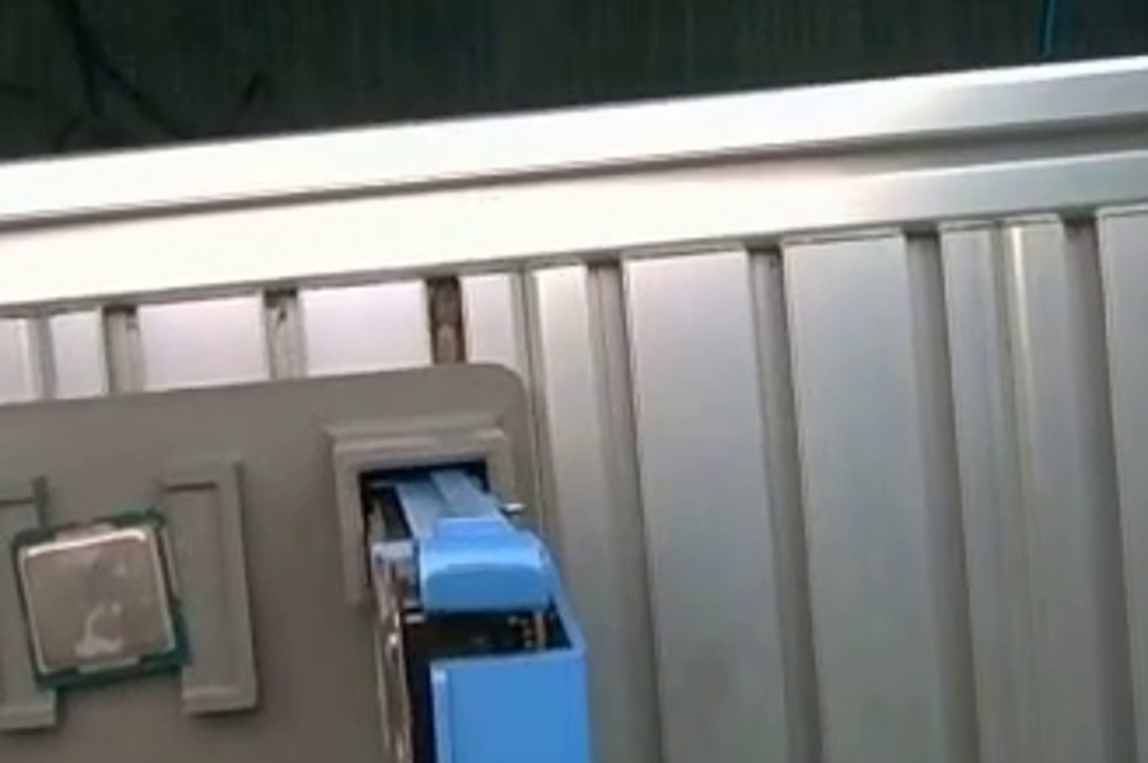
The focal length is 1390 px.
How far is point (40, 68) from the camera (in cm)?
116.0
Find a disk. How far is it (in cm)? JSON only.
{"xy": [481, 614], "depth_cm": 18.4}
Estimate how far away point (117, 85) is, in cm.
115.9
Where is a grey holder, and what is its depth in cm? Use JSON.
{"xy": [288, 488], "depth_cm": 33.6}
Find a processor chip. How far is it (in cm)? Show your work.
Position in the image: (99, 607)
Edges: (85, 526), (113, 681)
Size in pixels = sqrt((113 - 85)**2 + (681 - 526)**2) = 158 px
True size ~ 3.7 cm
Distance from the camera = focal length * true size / size in pixels = 1390 * 3.7 / 158 = 32.6 cm
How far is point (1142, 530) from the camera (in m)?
0.345
